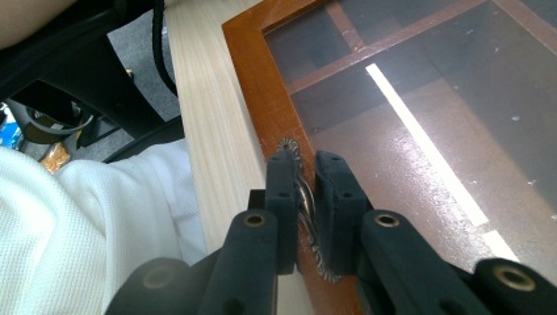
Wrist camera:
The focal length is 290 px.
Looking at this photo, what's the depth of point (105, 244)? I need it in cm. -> About 23.1 cm from the camera.
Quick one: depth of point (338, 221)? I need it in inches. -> Its depth is about 3.1 in.
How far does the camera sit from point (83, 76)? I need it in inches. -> I'd estimate 14.4 in.
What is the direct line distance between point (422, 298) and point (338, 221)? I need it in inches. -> 1.3 in or so.
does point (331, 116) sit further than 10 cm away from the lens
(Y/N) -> Y
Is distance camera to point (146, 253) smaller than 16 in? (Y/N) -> Y
